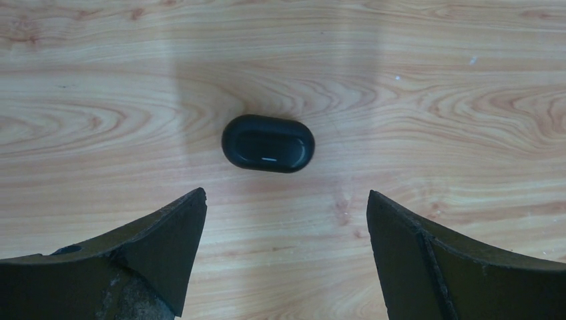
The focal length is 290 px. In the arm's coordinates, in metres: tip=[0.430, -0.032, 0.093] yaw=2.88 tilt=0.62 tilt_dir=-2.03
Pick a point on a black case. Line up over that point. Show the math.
Black case: pixel (267, 143)
Where the gripper would land: (274, 164)
Gap right in the image: about -0.004 m
Gap up in the image: about 0.015 m
Image right, in the arm's axes = (cos(yaw), sin(yaw)) = (cos(2.88), sin(2.88)) = (-0.966, 0.259)
Image up, in the arm's axes = (-sin(yaw), cos(yaw)) = (-0.259, -0.966)
Move = gap right * image right + gap up * image up = -0.004 * (-0.966, 0.259) + 0.015 * (-0.259, -0.966) = (0.000, -0.016) m
New position = tip + move = (0.430, -0.032) + (0.000, -0.016) = (0.430, -0.048) m
Distance to move = sqrt(0.000^2 + (-0.016)^2) = 0.016 m
Already lined up (within 0.02 m)? 0.016 < 0.02, so yes
